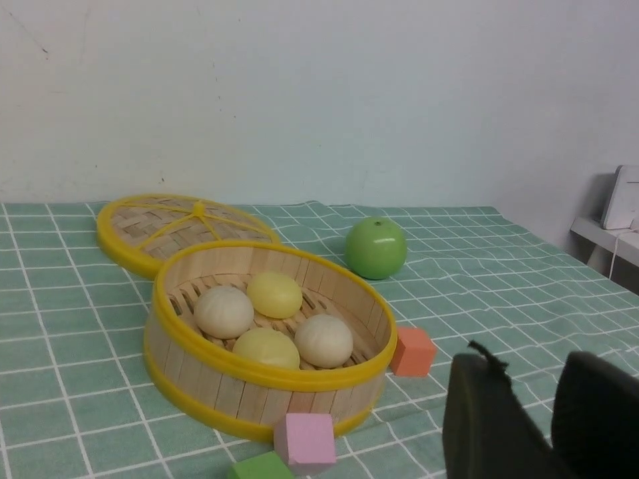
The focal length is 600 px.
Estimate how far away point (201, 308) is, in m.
0.518
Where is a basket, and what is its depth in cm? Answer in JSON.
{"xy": [237, 393], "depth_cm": 45.0}
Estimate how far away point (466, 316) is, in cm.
77.8
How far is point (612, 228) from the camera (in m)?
1.388
